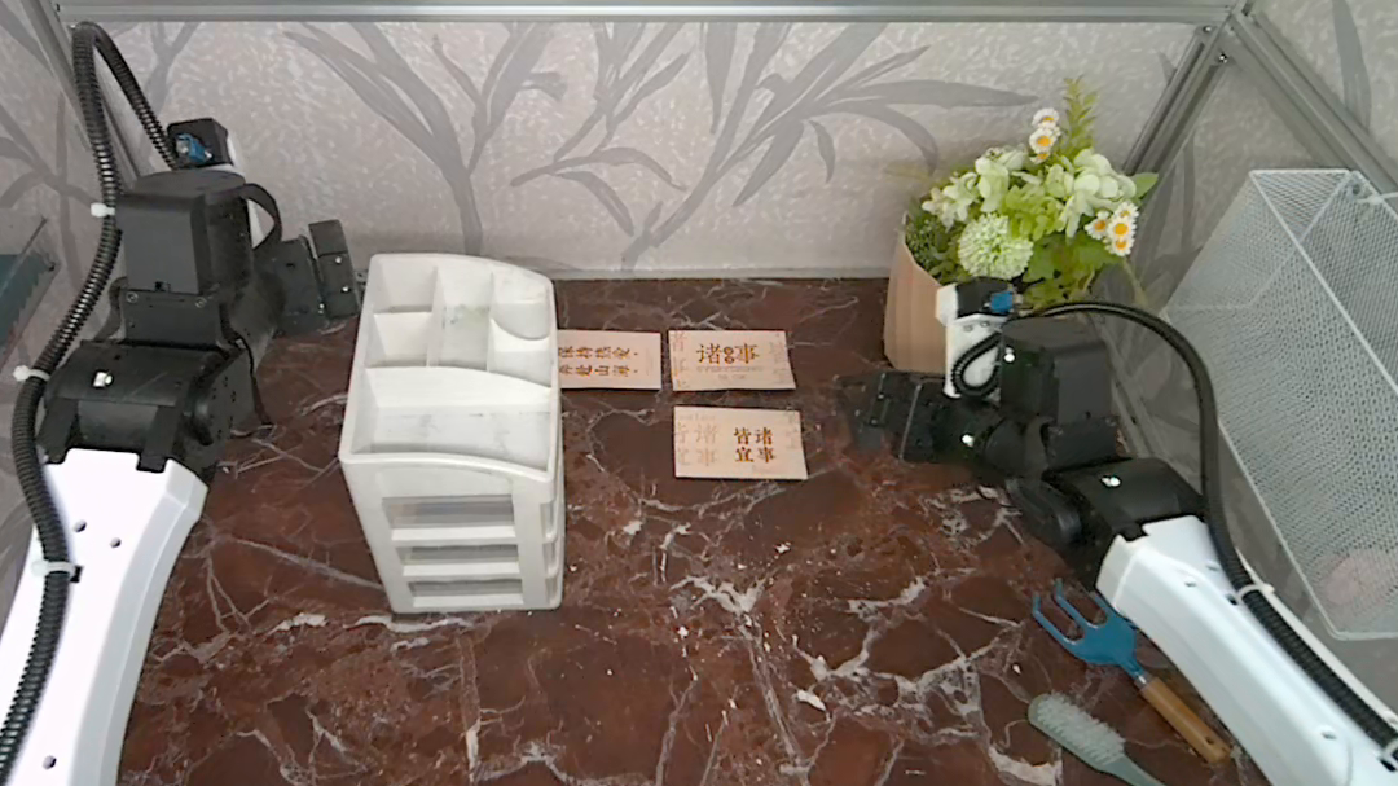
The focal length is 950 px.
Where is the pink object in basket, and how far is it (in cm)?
(1344, 583), 73.2 cm
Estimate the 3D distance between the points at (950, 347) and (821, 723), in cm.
37.9
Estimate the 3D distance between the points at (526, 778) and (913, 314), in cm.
61.6
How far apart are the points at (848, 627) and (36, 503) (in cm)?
73.7
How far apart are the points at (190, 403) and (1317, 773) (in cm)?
55.8
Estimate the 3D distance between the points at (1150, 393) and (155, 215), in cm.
113.1
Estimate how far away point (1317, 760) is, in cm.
43.8
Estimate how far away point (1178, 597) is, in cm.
51.6
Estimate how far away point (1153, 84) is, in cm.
106.1
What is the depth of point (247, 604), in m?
0.949
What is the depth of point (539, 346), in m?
0.888
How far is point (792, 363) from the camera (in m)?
1.141
